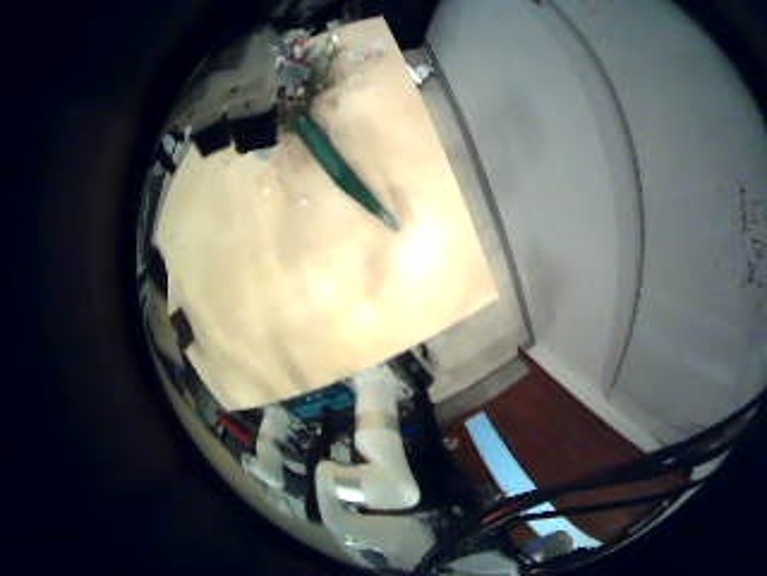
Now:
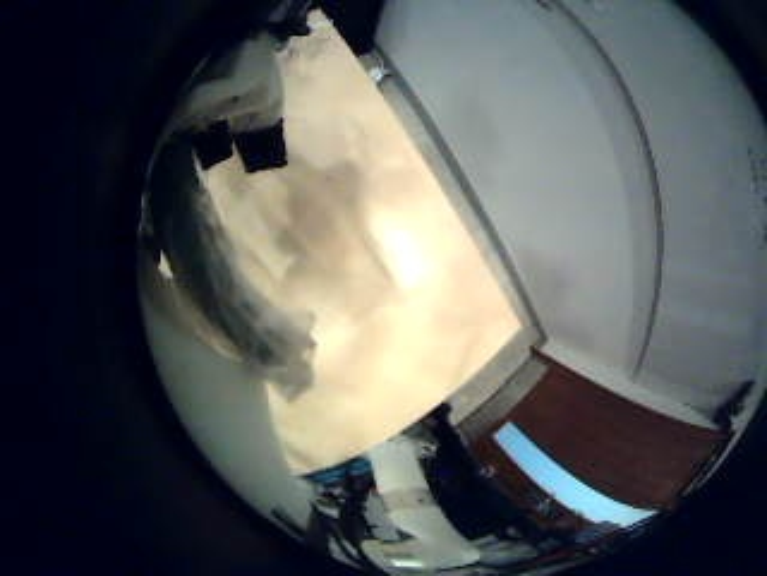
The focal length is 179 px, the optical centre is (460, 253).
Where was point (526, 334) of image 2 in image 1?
[516, 334]
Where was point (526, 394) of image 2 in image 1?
[504, 391]
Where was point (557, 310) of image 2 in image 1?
[547, 315]
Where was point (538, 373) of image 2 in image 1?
[520, 372]
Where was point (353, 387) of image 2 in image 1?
[371, 307]
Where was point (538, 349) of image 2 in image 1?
[524, 350]
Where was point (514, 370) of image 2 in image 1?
[498, 366]
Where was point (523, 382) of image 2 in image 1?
[504, 379]
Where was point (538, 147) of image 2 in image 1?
[550, 165]
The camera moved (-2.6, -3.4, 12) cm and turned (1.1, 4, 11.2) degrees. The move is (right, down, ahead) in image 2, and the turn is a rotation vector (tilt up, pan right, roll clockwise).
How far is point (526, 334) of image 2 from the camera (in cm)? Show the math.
Same point in image 1: (516, 334)
Lens distortion: small
Without the rotation = (516, 334) rotated by (-1.1, -4, -11.2) degrees = (518, 325)
Shift in y = 325 - 334 = -9 px, too small to triangulate
Depth ≈ 137.4 cm
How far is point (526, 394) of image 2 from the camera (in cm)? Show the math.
Same point in image 1: (504, 391)
Lens distortion: too large to triangulate
Depth ≈ 116.7 cm
